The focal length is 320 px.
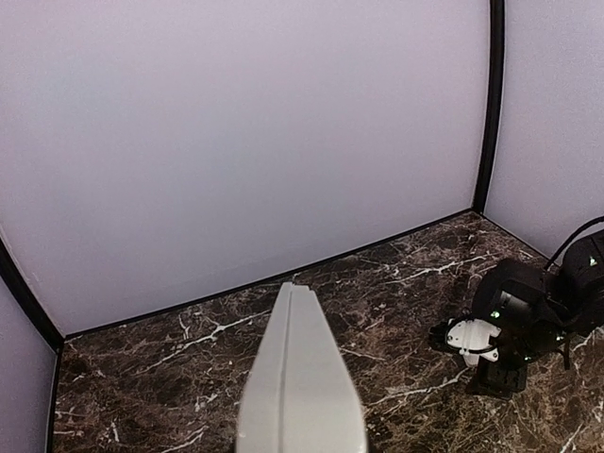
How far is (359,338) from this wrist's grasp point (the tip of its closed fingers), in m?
0.473

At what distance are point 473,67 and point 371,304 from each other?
0.637 metres

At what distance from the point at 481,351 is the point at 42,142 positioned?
0.722 m

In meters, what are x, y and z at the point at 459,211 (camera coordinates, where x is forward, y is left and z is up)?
(0.866, -0.484, 0.047)

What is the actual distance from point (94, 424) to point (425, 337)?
58.4 centimetres

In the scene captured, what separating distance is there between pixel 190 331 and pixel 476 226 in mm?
744

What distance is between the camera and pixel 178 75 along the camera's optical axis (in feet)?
1.522

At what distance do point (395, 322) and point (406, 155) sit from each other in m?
0.383

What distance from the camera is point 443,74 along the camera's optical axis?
644 mm

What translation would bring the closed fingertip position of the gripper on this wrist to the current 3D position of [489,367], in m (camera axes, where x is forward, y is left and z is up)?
(0.229, -0.236, -0.117)

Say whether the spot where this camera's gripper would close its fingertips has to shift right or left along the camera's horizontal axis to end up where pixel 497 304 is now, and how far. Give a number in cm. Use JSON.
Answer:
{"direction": "right", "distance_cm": 19.6}

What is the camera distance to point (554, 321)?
23.9cm

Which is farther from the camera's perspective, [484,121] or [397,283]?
[484,121]

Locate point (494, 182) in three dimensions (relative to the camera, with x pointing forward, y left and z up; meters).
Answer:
(0.831, -0.598, 0.135)

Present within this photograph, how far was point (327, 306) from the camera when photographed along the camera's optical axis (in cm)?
60.5

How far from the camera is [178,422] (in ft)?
0.223

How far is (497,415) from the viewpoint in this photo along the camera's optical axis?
0.359m

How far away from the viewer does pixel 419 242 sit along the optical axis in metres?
0.753

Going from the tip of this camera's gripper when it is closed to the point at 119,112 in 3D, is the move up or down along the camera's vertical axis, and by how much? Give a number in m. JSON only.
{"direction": "up", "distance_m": 0.241}

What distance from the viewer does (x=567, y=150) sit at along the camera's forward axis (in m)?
0.569

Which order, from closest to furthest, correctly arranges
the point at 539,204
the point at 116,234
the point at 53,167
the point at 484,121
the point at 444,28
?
the point at 53,167, the point at 116,234, the point at 444,28, the point at 539,204, the point at 484,121

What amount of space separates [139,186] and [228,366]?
0.346 metres

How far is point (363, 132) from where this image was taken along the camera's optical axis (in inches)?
25.25

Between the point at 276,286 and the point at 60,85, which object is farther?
the point at 276,286

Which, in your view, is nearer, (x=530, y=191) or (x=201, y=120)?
(x=201, y=120)

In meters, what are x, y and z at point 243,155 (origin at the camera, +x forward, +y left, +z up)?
(0.572, 0.091, 0.131)

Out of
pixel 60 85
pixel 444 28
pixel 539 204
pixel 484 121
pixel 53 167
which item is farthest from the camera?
pixel 484 121
